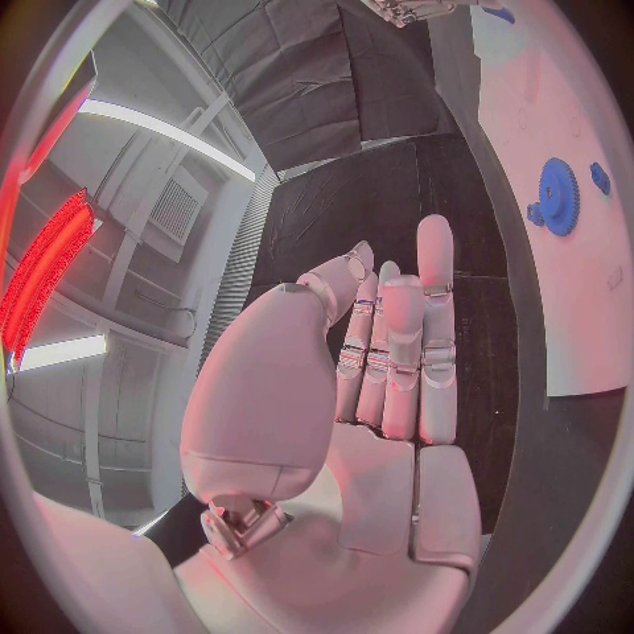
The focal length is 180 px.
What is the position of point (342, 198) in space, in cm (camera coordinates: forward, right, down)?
(98.6, 13.5, -57.4)

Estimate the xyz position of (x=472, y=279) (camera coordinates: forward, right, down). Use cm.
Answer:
(59.0, 63.9, -13.0)

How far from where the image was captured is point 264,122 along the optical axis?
96.4 centimetres

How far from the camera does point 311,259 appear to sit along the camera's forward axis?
3.177 ft

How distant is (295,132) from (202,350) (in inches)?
59.56

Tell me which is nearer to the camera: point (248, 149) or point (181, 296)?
point (181, 296)

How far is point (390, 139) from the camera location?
3.149ft

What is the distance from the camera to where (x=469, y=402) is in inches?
19.30

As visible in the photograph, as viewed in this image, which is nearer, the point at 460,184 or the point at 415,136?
the point at 460,184

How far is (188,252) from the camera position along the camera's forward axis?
68.48 inches

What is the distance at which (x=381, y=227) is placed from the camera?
2.692 feet

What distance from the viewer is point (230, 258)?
4.702 ft

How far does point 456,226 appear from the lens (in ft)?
2.13

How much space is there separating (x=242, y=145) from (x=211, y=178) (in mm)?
639

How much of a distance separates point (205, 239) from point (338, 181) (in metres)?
1.72

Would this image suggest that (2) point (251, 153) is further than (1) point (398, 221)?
Yes

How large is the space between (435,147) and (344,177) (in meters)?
0.62

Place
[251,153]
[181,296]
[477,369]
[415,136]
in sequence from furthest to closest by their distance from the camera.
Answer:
[251,153]
[181,296]
[415,136]
[477,369]

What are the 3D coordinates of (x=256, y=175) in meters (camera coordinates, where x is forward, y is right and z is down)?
(1.816, -0.758, -1.370)

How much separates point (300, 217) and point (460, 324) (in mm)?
1027

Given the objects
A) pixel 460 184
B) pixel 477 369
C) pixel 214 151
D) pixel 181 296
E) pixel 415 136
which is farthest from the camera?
pixel 181 296

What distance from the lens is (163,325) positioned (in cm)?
151.4

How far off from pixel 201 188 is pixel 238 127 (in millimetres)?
1051
